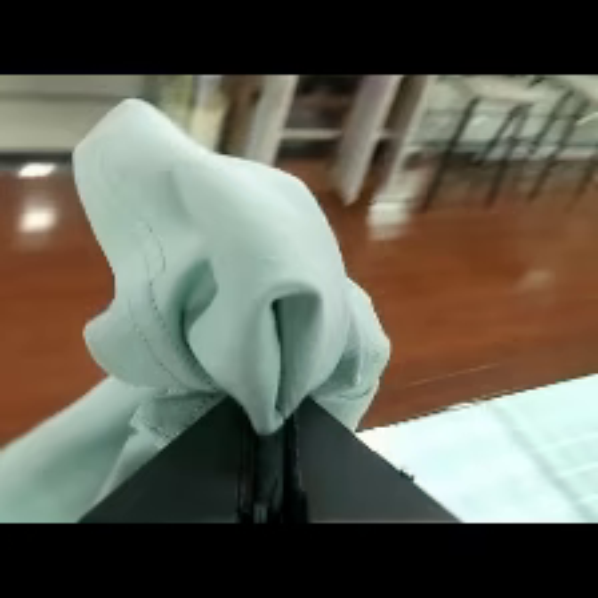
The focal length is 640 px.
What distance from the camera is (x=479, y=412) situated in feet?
3.38

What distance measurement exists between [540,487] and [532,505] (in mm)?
40

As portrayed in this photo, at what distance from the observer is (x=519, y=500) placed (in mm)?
908

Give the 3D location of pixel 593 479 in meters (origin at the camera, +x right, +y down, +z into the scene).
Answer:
(0.480, 0.259, 0.976)

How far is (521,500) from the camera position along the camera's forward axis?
2.982 ft

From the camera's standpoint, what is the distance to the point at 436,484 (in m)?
0.90

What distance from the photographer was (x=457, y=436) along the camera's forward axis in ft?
3.21

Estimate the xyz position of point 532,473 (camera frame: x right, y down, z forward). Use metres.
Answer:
(0.378, 0.245, 0.954)

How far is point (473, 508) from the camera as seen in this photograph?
0.88 metres

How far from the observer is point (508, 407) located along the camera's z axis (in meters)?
1.06

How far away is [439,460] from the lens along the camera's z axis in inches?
36.63

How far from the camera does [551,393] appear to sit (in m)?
1.11

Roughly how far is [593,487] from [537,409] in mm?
153

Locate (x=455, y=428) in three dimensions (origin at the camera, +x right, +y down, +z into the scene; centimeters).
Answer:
(27.3, 18.4, 98.9)
